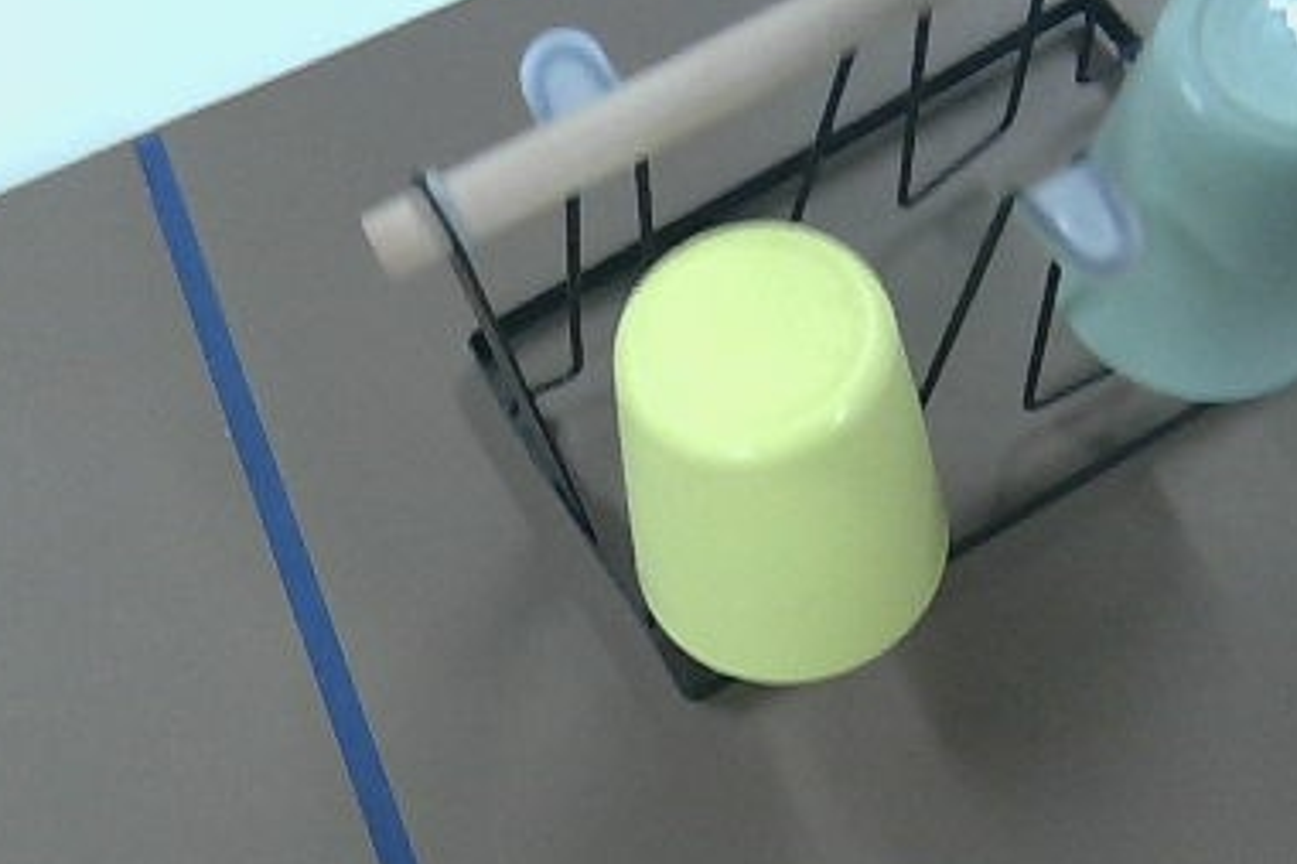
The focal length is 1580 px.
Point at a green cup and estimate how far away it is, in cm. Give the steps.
Location: (779, 462)
Edges: (722, 232), (821, 678)
Span in pixels = sqrt((821 - 722)**2 + (678 - 232)**2) = 457 px
Physical span ~ 9.7 cm
Distance from the camera = focal length * physical span / span in pixels = 1580 * 9.7 / 457 = 33.5 cm
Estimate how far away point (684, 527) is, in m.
0.32
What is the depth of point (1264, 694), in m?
0.45
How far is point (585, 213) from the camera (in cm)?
52.1
